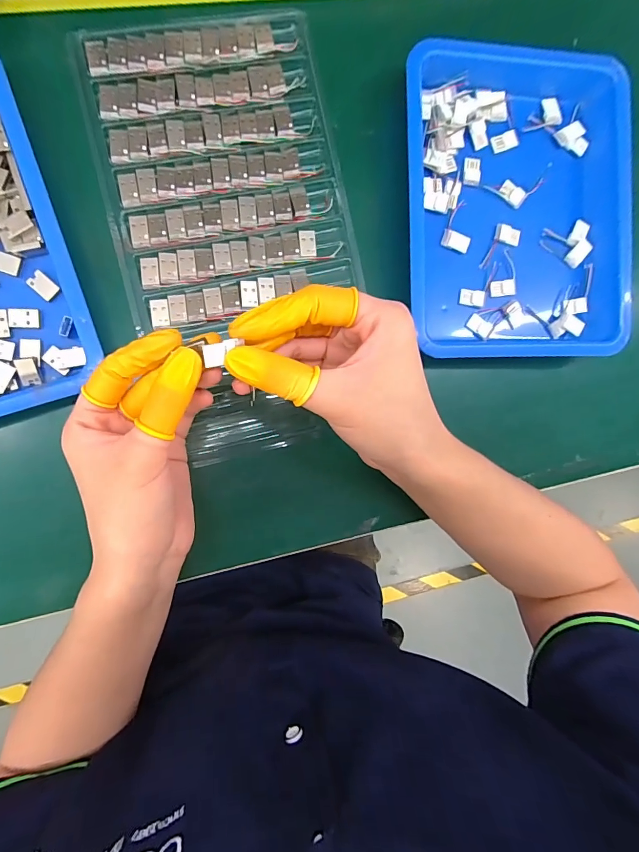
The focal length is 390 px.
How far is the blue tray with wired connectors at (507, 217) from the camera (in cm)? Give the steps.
Opposite edges: (519, 46), (519, 358)
Actual span: about 23.1 cm
Span in the image = 358 - 46 = 312 px
Distance from the camera = focal length * actual span / span in the image = 390 * 23.1 / 312 = 28.9 cm
